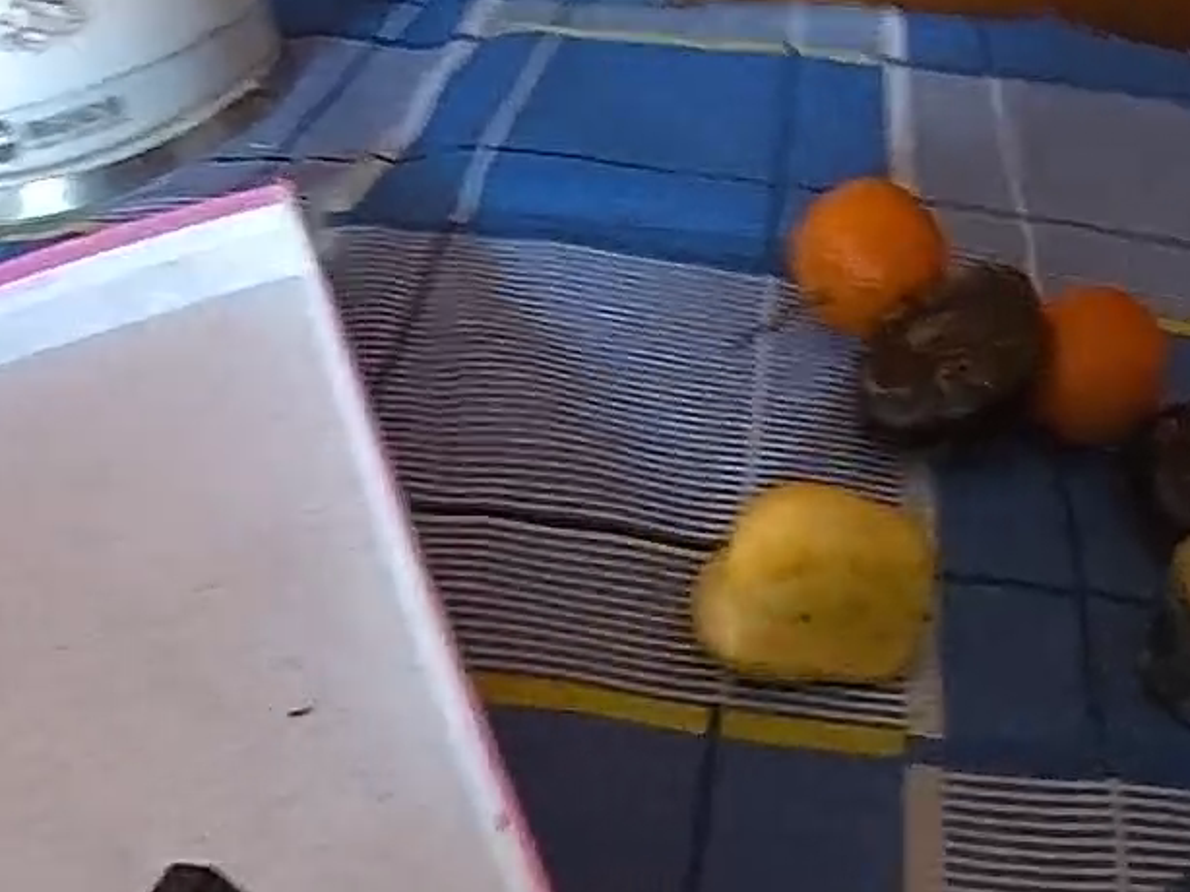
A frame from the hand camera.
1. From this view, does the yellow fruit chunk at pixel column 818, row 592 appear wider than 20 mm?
Yes.
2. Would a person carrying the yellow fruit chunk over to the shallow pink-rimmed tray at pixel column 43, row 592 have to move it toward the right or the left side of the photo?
Left.
